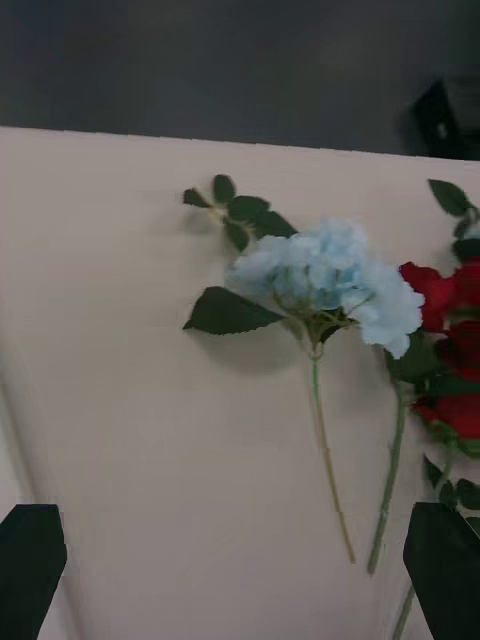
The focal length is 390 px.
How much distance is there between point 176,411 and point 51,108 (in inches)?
50.48

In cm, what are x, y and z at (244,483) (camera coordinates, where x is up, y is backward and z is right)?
(-13.2, -31.5, 0.6)

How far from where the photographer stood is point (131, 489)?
0.916ft

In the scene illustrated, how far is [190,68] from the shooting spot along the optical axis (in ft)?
5.085

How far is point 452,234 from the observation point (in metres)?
0.572

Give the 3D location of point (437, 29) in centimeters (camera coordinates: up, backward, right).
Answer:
(208.5, -277.6, 143.0)

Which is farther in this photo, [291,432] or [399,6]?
[399,6]

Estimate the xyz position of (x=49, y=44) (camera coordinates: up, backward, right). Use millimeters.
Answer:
(920, -1290, -626)

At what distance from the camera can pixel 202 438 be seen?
31.4 centimetres

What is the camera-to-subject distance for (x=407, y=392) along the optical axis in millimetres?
420

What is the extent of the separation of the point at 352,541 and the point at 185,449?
170 millimetres

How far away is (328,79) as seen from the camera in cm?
196.6

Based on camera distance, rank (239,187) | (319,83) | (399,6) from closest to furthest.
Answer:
(239,187) < (319,83) < (399,6)

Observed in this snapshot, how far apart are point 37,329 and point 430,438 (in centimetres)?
39.3

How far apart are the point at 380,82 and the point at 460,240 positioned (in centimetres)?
208.1

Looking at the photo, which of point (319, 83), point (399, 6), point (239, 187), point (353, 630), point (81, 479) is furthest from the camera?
point (399, 6)

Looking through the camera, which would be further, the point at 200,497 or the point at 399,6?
the point at 399,6

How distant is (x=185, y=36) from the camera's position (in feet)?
5.252

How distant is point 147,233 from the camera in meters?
0.358

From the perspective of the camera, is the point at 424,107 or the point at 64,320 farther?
the point at 424,107

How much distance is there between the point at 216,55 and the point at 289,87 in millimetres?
366

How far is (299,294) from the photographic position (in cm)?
34.0

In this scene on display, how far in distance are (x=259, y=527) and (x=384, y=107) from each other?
7.785 ft
